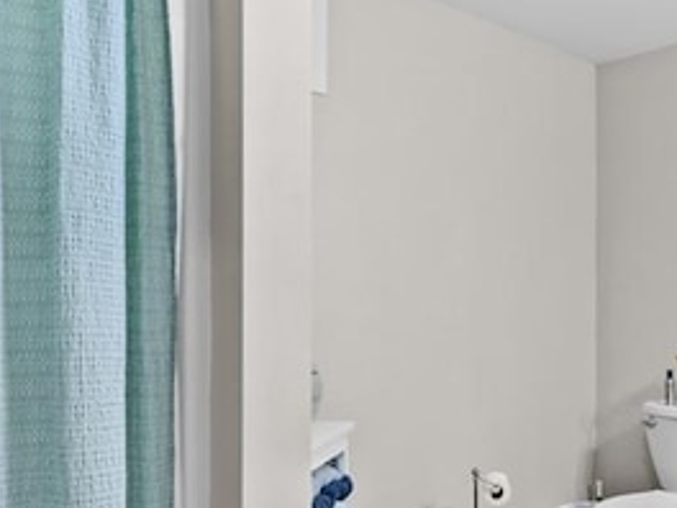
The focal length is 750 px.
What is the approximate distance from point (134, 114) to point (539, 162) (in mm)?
2546

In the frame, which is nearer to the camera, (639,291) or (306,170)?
(306,170)

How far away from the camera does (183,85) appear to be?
1134 millimetres

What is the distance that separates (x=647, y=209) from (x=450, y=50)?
115cm

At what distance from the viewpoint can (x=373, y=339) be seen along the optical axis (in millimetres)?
2715

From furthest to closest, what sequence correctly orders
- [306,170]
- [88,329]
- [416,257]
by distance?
[416,257] > [306,170] > [88,329]

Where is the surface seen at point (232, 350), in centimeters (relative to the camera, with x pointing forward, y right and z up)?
(109, -14, -14)

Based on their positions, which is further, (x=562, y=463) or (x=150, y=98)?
(x=562, y=463)

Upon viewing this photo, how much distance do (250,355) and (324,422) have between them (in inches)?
51.3

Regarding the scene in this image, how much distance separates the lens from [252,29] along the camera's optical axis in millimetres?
1120

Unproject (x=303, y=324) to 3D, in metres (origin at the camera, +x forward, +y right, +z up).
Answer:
(1.14, -0.04, -0.11)

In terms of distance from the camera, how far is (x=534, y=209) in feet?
10.7

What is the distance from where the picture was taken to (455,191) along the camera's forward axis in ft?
9.85

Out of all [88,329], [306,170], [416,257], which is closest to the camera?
[88,329]

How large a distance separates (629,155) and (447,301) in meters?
1.20

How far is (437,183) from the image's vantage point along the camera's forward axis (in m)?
2.95

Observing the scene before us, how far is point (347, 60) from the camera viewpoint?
274cm

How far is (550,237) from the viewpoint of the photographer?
332 centimetres

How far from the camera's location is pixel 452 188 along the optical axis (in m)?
2.99

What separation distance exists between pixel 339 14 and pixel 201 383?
194cm

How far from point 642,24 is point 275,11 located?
239 cm

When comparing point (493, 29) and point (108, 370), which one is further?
point (493, 29)

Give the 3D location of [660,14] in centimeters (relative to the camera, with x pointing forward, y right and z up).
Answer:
(291, 130, 97)
